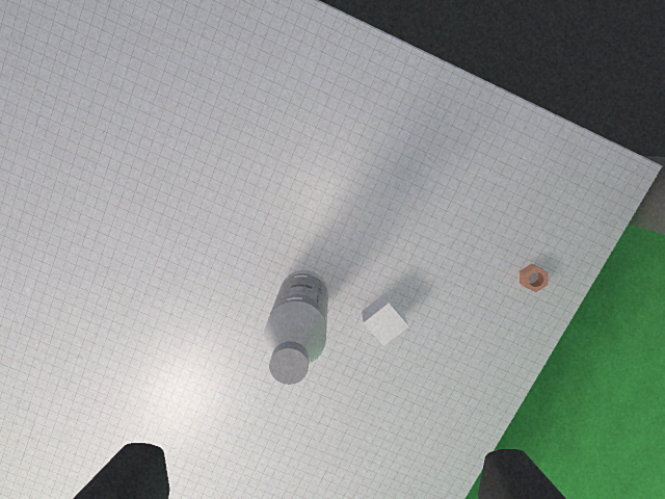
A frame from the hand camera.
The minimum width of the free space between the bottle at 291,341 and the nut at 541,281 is 21.6 cm.
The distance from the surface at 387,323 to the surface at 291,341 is 16.2 cm.
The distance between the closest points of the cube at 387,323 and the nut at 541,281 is 13.4 cm.
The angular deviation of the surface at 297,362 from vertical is 90°.
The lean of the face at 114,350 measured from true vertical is 90°.
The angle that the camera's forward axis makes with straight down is 13°.
